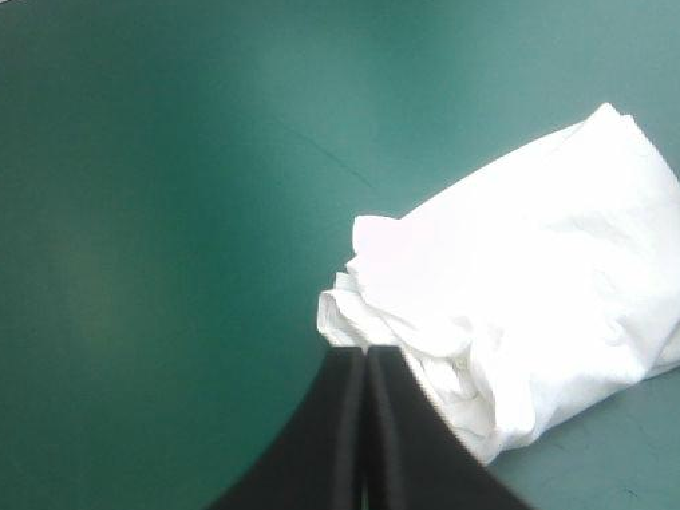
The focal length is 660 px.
**Question:** What's farther from the viewpoint: the surface at (103, 40) or the surface at (95, 478)? Answer in a sentence.
**Answer:** Between the surface at (103, 40) and the surface at (95, 478), the greater distance from the camera belongs to the surface at (103, 40).

**Question:** Of the surface at (620, 463) and the surface at (186, 309), which one is farther from the camera? Answer in a sentence.
**Answer:** Between the surface at (186, 309) and the surface at (620, 463), the object deeper in the scene is the surface at (186, 309).

**Question:** How far does the surface at (110, 308) lie from the point of view of this shot (centimeters)? Answer in a sentence.
**Answer:** The distance from the camera to the surface at (110, 308) is 47.7 cm.

**Question:** Give me the range from the camera to the surface at (123, 431). In centimeters, please. Answer in a sentence.
**Answer:** Seen from the camera, the surface at (123, 431) lies at a depth of 44.0 cm.

**Question:** Give me the depth of the surface at (466, 206). In centimeters, please. Answer in a sentence.
**Answer:** The depth at the surface at (466, 206) is 43.9 cm.

**Question:** how far is it the surface at (103, 40) to the surface at (123, 431)
In centimeters, please. Answer in a sentence.
**Answer:** The surface at (123, 431) lies at a distance from the surface at (103, 40) of about 34.0 cm.

**Question:** Measure how far the surface at (466, 206) and the surface at (110, 308) are from each other. In centimeters, please. Answer in a sentence.
**Answer:** The Euclidean distance from the surface at (466, 206) to the surface at (110, 308) measures 25.8 cm.

